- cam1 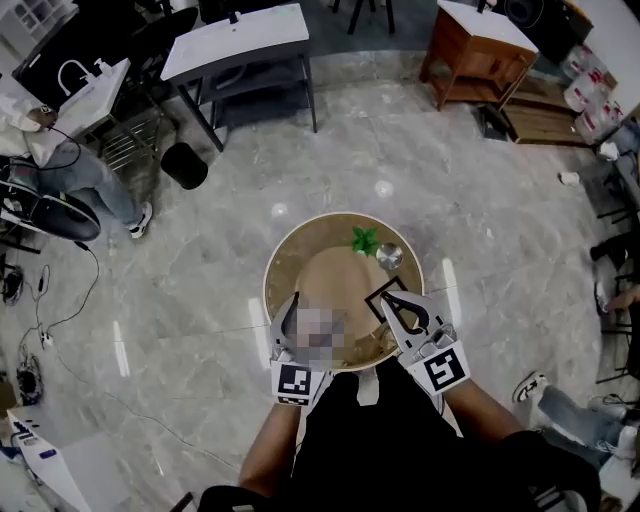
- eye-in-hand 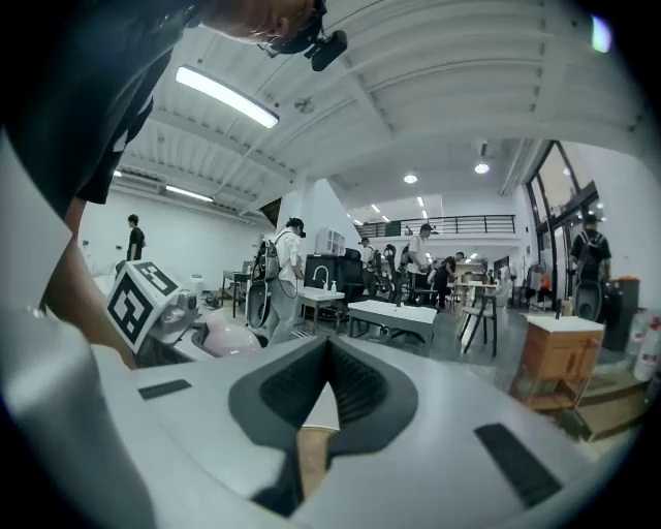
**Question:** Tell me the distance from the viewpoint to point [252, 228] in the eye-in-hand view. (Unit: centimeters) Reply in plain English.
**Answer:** The estimated depth of point [252, 228] in the eye-in-hand view from the camera is 499 cm.

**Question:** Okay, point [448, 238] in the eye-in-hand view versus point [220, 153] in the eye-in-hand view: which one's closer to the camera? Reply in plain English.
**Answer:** When point [448, 238] in the eye-in-hand view and point [220, 153] in the eye-in-hand view are compared by distance to the camera, the closer is point [220, 153] in the eye-in-hand view.

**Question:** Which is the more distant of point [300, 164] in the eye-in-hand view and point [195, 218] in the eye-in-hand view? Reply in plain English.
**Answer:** Comparing how far point [300, 164] in the eye-in-hand view and point [195, 218] in the eye-in-hand view are from the camera, the farther is point [195, 218] in the eye-in-hand view.

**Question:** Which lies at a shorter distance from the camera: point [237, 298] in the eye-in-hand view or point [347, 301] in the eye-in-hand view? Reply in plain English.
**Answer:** Of point [237, 298] in the eye-in-hand view and point [347, 301] in the eye-in-hand view, the camera is closer to point [347, 301] in the eye-in-hand view.

